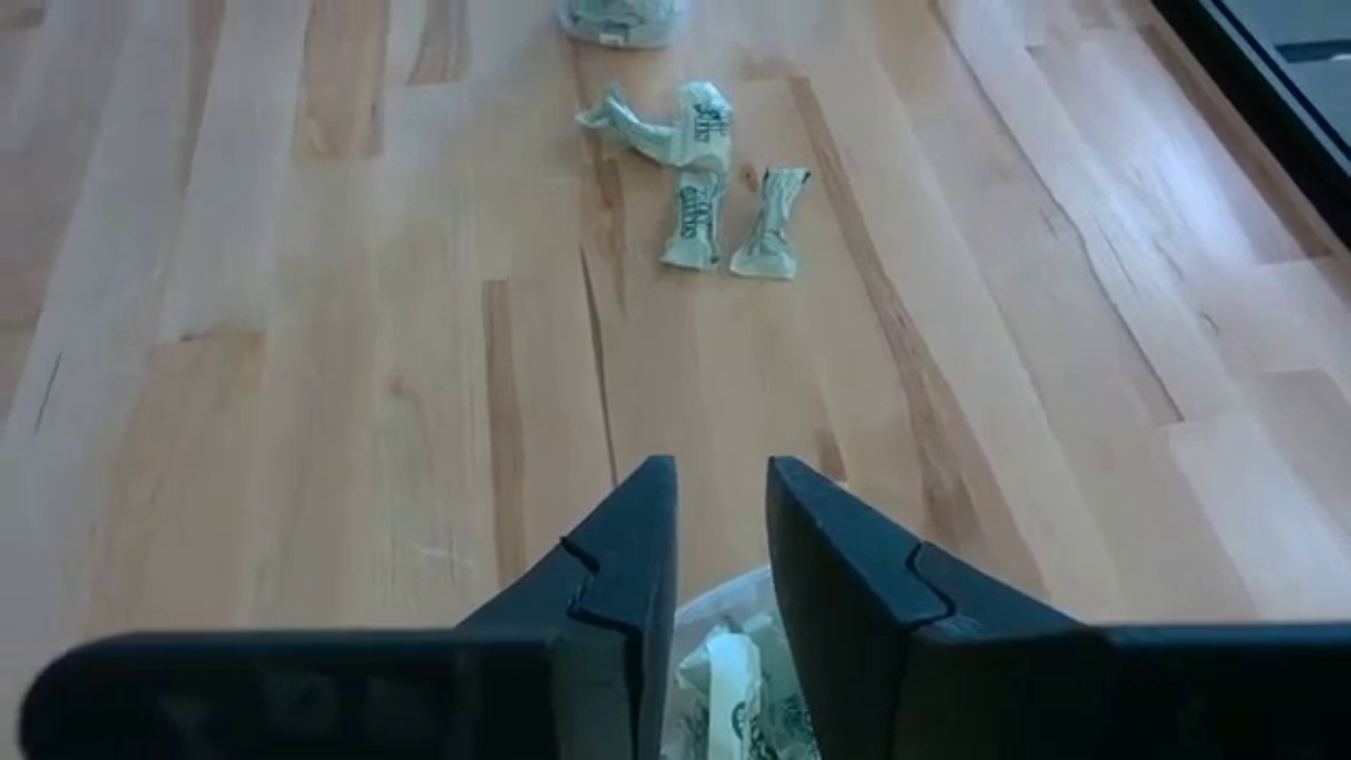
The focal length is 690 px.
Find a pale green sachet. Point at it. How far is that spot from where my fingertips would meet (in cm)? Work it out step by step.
Where the fingertips would meet: pixel (736, 493), depth ≈ 10.9 cm
Pale green sachet: pixel (767, 256), depth ≈ 30.1 cm
Forward = object depth − fingertip depth = 30.1 − 10.9 = 19.2 cm
Right of the fingertips ≈ 3.2 cm
Down from the fingertips ≈ -7.1 cm
Total distance = √(forward² + right² + down²) = √(19.2² + 3.2² + (-7.1)²) = 20.7 cm
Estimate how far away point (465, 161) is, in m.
0.326
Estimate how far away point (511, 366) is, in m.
0.276
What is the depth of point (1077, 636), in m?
0.042
